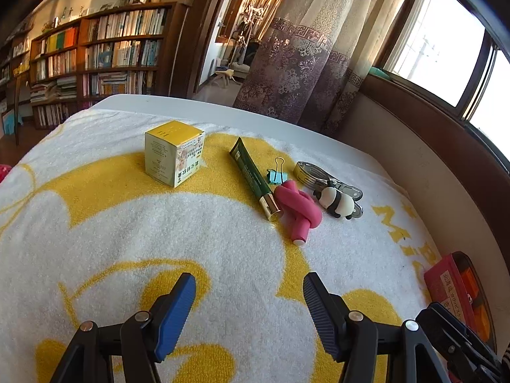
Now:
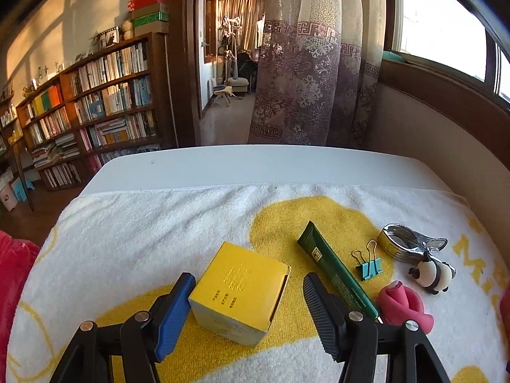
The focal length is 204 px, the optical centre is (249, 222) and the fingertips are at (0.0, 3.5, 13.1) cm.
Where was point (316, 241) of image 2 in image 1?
[239, 148]
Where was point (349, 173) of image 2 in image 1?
[293, 138]
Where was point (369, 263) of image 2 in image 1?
[276, 172]
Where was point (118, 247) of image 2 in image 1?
[110, 135]
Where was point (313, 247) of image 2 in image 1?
[236, 151]
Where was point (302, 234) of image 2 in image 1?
[233, 147]
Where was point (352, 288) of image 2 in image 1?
[254, 173]
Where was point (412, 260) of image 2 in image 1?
[318, 188]
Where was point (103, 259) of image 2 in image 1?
[97, 140]
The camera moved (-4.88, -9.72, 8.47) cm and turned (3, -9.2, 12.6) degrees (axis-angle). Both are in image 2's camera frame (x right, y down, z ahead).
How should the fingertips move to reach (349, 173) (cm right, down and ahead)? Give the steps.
Match in image 1: (293, 138)
Lens distortion: too large to triangulate
Depth by eye ~ 29.8 cm
Right of the camera ~ 16.4 cm
Down from the camera ~ -7.9 cm
From the fingertips = (right, down, depth) - fingertips = (16.4, -7.9, 29.8) - (0.0, 3.5, 13.1) = (16.4, -11.4, 16.7) cm
Between the fingers? no
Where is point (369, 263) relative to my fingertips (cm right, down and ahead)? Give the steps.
Match in image 1: (276, 172)
Lens distortion: too large to triangulate
Depth by eye ~ 16.0 cm
Right of the camera ~ 11.0 cm
Down from the camera ~ 3.7 cm
From the fingertips = (right, down, depth) - fingertips = (11.0, 3.7, 16.0) - (0.0, 3.5, 13.1) = (11.0, 0.2, 2.9) cm
Between the fingers? no
